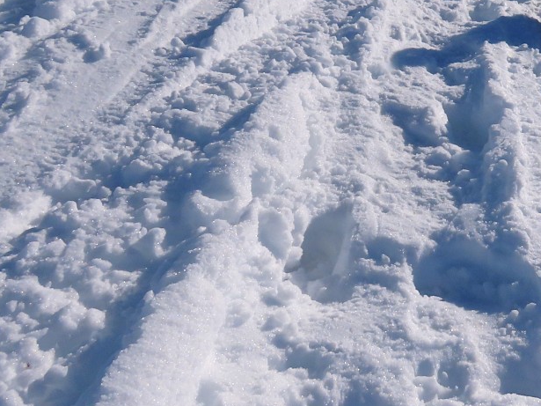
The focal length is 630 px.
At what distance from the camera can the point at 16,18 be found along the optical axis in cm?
359

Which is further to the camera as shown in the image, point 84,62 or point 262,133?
point 84,62

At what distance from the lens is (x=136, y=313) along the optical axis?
1.93m

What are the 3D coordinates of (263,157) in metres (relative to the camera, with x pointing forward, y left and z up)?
(2.46, 0.02, 0.18)

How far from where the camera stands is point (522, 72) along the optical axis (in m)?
3.02

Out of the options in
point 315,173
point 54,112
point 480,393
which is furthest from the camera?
point 54,112

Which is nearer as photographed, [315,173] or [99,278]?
[99,278]

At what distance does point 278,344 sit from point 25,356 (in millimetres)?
649

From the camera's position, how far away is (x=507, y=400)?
159cm

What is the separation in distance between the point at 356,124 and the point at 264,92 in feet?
1.58

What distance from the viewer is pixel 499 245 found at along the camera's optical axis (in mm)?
2011

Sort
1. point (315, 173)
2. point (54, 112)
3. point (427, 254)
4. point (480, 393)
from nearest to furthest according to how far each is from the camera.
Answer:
point (480, 393) → point (427, 254) → point (315, 173) → point (54, 112)

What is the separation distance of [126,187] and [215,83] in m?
0.83

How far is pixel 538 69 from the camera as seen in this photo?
3049 millimetres

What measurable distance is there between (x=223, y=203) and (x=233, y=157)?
0.81ft

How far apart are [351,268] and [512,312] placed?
1.72ft

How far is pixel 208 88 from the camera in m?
3.01

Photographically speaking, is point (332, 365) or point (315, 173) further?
point (315, 173)

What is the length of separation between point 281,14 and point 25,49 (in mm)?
1371

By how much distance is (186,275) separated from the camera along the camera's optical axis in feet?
6.55

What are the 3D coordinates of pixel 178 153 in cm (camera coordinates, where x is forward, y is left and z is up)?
(258, 35, 20)

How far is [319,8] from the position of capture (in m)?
3.83

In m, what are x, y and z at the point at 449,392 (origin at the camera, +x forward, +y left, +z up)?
(1.67, -0.47, -0.49)
